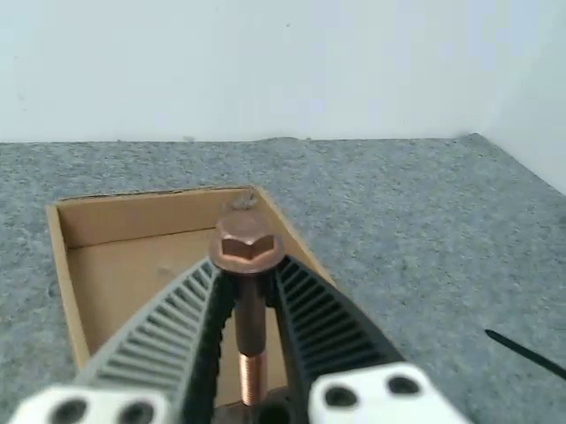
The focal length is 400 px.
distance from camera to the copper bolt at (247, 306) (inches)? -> 4.5
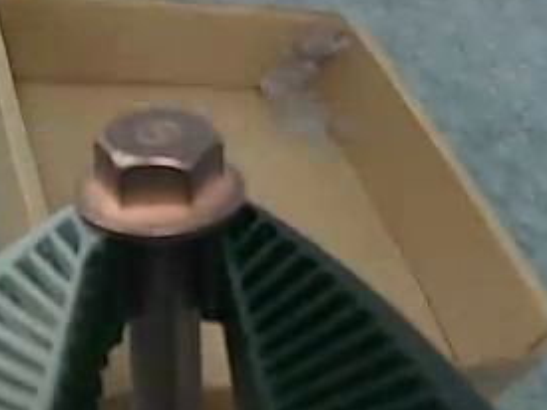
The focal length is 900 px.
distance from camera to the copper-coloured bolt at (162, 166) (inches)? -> 4.2
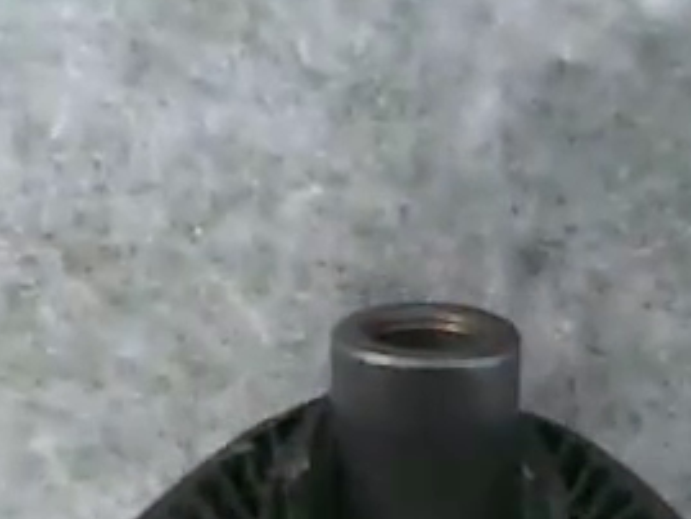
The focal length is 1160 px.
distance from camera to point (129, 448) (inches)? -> 5.2
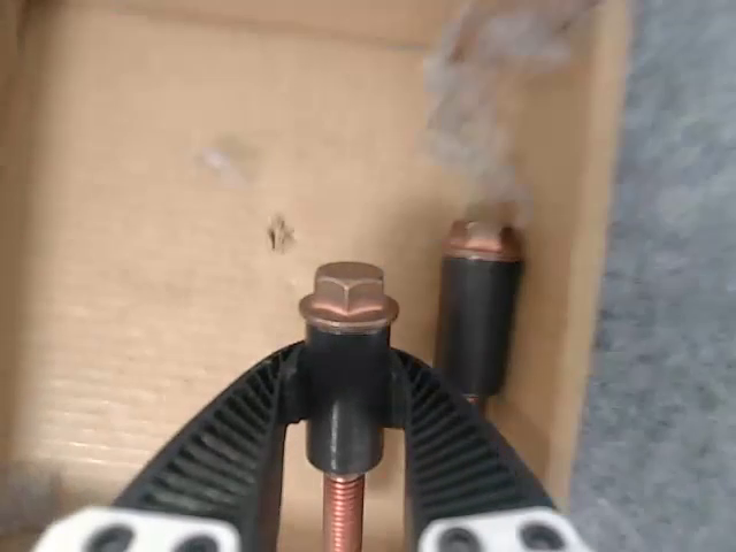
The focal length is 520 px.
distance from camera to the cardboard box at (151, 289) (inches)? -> 6.1
